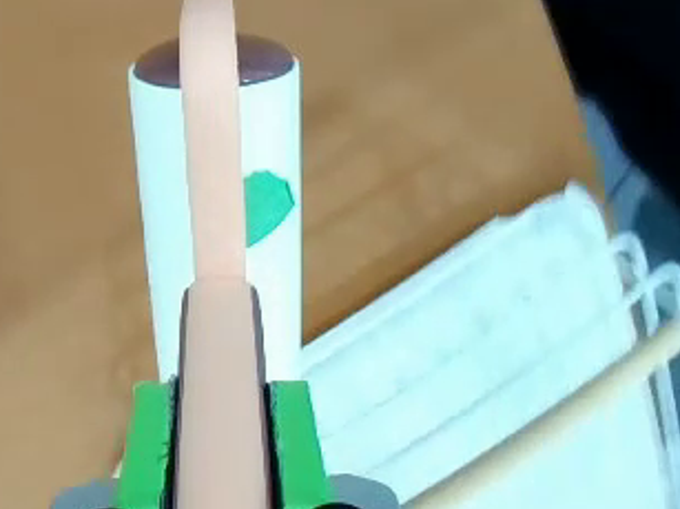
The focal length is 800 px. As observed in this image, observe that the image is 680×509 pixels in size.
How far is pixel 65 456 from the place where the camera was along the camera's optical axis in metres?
0.41

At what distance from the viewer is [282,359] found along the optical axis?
0.672ft

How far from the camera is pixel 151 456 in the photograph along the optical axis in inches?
4.64

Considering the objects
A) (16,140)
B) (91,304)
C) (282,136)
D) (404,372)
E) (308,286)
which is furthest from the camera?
(404,372)

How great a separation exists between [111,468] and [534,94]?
306 millimetres

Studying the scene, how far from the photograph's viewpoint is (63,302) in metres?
0.37

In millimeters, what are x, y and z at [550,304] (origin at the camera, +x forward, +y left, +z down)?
(478, -129, 31)

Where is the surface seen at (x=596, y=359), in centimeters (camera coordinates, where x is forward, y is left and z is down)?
(51.4, -17.2, 7.0)

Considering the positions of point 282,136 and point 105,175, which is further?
point 105,175

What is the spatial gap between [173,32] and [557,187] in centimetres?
23.4

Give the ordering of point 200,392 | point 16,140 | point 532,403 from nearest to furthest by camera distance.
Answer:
point 200,392 → point 16,140 → point 532,403

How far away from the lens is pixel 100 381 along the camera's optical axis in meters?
0.40

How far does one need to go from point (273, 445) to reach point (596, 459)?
492mm

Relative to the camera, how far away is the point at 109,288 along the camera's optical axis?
14.84 inches

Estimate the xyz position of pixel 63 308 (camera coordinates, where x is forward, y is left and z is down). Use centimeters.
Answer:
(37.2, 13.3, 2.7)

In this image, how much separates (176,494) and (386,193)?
309 mm

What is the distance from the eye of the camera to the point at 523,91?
16.40 inches

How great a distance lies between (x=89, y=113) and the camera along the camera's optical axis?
0.34 metres

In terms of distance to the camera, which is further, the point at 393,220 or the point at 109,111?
the point at 393,220

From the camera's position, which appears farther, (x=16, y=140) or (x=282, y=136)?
(x=16, y=140)

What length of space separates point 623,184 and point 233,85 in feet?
4.68

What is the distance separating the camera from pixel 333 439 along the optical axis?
0.46m

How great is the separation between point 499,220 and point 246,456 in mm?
342
